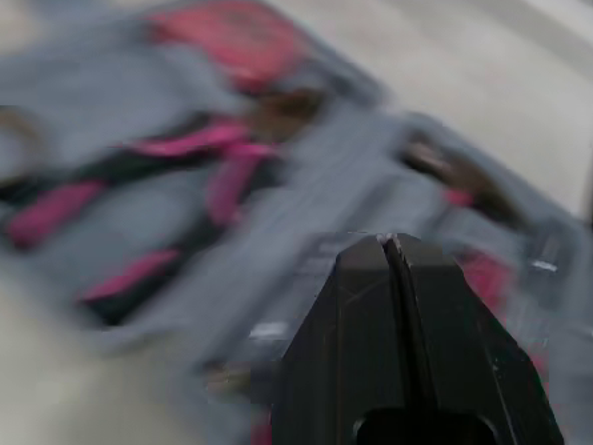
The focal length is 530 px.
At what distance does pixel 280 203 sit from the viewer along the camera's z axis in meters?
0.209

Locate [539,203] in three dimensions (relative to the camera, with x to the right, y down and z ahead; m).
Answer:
(0.127, -0.010, 0.267)

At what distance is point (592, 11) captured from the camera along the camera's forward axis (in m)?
0.551

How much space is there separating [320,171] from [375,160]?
3.1 centimetres

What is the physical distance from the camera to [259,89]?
24.9cm

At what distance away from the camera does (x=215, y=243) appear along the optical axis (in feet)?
0.630

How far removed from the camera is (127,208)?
192 mm

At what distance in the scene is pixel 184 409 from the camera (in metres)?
0.152

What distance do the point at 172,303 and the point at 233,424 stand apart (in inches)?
1.72

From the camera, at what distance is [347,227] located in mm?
212

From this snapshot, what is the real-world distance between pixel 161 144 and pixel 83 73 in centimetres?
5.3

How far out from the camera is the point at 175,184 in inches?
8.01

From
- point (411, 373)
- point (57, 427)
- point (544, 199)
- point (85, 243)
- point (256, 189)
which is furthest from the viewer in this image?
point (544, 199)

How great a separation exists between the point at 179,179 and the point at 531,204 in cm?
17.8

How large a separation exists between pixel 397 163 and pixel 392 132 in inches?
0.75

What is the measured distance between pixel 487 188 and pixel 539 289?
54 millimetres

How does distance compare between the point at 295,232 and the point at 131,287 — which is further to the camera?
the point at 295,232

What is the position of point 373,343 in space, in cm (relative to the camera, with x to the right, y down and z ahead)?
(0.9, 1.5, 6.4)

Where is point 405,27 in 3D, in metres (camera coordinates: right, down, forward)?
(0.077, -0.138, 0.365)

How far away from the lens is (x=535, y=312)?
0.739ft

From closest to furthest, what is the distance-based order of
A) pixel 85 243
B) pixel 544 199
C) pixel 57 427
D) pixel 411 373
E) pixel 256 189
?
pixel 411 373 < pixel 57 427 < pixel 85 243 < pixel 256 189 < pixel 544 199

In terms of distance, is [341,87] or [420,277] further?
[341,87]

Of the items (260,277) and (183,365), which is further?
(260,277)
